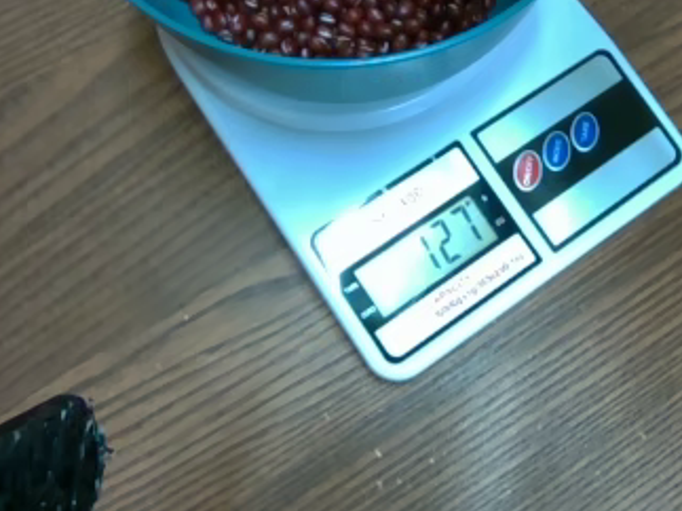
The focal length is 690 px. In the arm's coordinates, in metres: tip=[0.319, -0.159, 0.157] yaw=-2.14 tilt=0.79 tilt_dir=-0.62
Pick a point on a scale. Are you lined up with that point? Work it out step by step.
Scale: at (604, 159)
Going straight down, the gripper lands at: (408, 434)
Offset right in the image ≈ 0.073 m
Offset up in the image ≈ 0.103 m
Image right, in the arm's axes = (cos(yaw), sin(yaw)) = (cos(-2.14), sin(-2.14)) = (-0.539, -0.842)
Image up, in the arm's axes = (-sin(yaw), cos(yaw)) = (0.842, -0.539)
Move = offset right × image right + offset up × image up = 0.073 × (-0.539, -0.842) + 0.103 × (0.842, -0.539) = (0.047, -0.117) m
Target = tip + move = (0.319, -0.159) + (0.047, -0.117) = (0.366, -0.276) m
Length of the move = √(0.047² + (-0.117)²) = 0.126 m
Lined up (within 0.02 m)? 0.126 ≥ 0.02, so no
